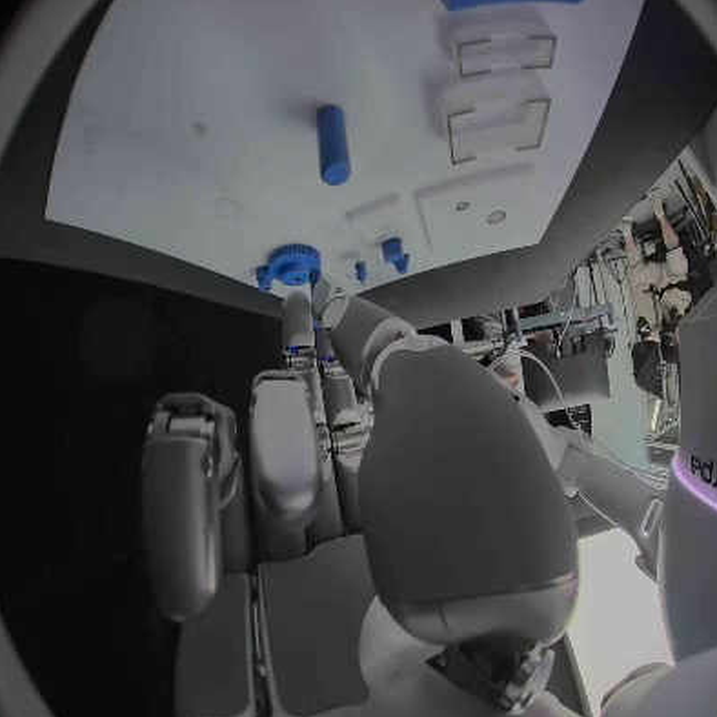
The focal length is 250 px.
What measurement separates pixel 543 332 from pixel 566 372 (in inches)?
10.03

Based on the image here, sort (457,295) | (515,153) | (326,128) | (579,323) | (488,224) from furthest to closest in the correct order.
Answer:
1. (579,323)
2. (457,295)
3. (488,224)
4. (515,153)
5. (326,128)

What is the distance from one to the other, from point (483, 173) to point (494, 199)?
36mm

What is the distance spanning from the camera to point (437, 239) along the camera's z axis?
27.4 cm

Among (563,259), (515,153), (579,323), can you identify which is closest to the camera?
(515,153)

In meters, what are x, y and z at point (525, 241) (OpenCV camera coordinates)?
(0.230, -0.140, 0.283)

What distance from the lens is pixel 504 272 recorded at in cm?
39.7

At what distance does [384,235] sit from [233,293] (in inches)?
9.34

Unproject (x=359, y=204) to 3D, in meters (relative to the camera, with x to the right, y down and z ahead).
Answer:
(-0.001, -0.114, 0.213)

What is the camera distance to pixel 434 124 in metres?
0.139

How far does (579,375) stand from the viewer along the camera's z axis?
3.562 feet

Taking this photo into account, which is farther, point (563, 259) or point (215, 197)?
point (563, 259)

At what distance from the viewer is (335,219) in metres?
0.230

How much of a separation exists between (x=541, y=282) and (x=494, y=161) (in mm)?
412

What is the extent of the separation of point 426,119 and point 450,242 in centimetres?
16.8

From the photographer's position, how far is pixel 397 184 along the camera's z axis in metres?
0.194

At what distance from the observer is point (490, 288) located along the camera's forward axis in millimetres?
474

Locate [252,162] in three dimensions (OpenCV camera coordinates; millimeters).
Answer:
(-76, -110, 146)

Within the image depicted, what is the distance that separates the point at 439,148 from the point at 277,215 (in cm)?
14.7

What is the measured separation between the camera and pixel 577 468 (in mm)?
351

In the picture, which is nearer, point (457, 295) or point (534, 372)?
point (457, 295)

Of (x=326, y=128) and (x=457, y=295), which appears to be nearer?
(x=326, y=128)

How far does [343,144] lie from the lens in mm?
110
